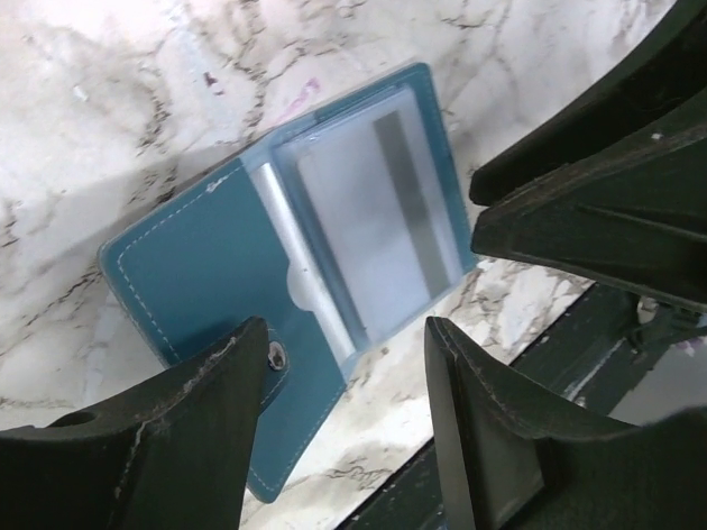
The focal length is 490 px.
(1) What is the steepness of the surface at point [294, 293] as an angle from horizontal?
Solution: 19°
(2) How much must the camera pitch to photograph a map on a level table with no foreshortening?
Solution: 36°
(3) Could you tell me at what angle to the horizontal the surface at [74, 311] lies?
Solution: 0°
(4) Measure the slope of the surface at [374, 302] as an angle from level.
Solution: 2°
